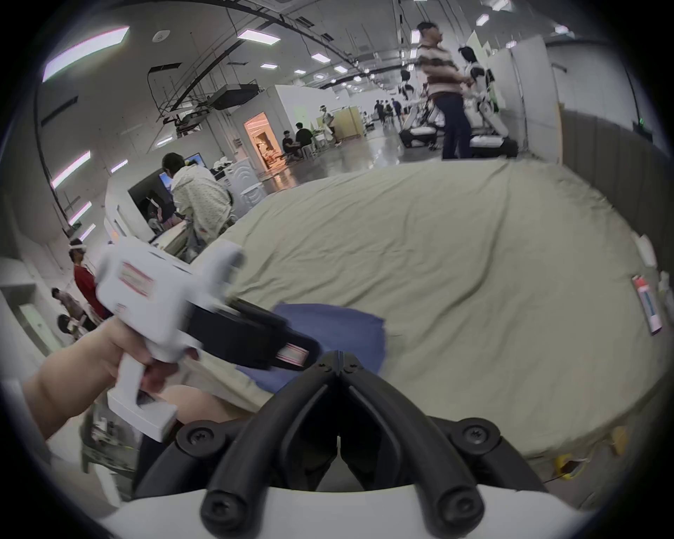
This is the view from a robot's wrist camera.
Question: Need to know the nearer one: the surface at column 476, row 221 or the surface at column 369, row 393.
a) the surface at column 476, row 221
b) the surface at column 369, row 393
Answer: b)

Question: Need to know the nearer one: the surface at column 411, row 275 or the surface at column 450, row 413.
a) the surface at column 411, row 275
b) the surface at column 450, row 413
Answer: b)

Question: Need to know the nearer one: the surface at column 324, row 292 or the surface at column 322, row 145.
a) the surface at column 322, row 145
b) the surface at column 324, row 292
Answer: b)

Question: The surface at column 324, row 292 is how far from the surface at column 180, row 329?
a) 31 cm
b) 46 cm
Answer: a)

Question: Depth reading at the surface at column 180, row 329?
a) 33 cm
b) 23 cm
c) 12 cm
d) 16 cm
Answer: c)

